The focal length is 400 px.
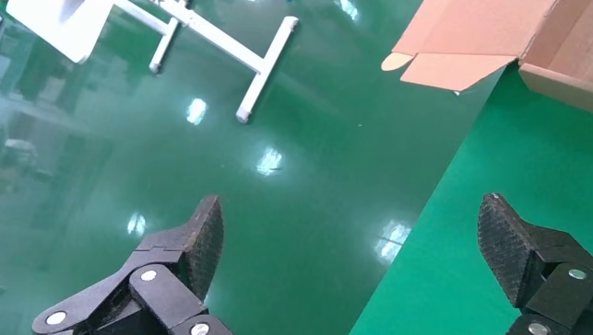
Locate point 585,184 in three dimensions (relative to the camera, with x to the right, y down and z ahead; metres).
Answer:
(0.234, 0.013, 0.305)

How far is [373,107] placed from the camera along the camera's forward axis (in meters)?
1.413

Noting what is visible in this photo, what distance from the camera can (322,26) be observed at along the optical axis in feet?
5.477

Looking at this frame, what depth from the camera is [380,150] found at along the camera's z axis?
4.426ft

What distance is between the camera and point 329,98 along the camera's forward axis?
5.050 ft

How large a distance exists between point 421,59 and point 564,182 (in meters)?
0.212

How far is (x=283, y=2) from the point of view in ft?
6.101

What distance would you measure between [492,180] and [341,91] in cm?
119.9

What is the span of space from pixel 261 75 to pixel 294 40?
0.211 meters

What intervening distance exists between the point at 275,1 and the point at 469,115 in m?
1.115

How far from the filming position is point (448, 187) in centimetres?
38.0

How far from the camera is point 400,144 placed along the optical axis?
4.299 feet

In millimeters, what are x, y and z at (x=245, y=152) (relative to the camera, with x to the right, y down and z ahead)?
(-212, -63, 1746)

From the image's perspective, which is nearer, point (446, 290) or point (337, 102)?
point (446, 290)

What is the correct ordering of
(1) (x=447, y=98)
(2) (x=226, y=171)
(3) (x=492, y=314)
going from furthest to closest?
(2) (x=226, y=171) → (1) (x=447, y=98) → (3) (x=492, y=314)

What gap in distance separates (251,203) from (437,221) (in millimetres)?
1313

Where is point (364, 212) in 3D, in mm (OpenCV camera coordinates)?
(230, 150, 1324)

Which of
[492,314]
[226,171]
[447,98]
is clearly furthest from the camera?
[226,171]

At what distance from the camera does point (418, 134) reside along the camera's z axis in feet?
4.211

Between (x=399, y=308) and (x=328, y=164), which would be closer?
(x=399, y=308)

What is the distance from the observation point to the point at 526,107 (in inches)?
13.85

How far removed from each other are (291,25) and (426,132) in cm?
79.9

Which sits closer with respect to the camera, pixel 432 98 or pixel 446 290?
pixel 446 290
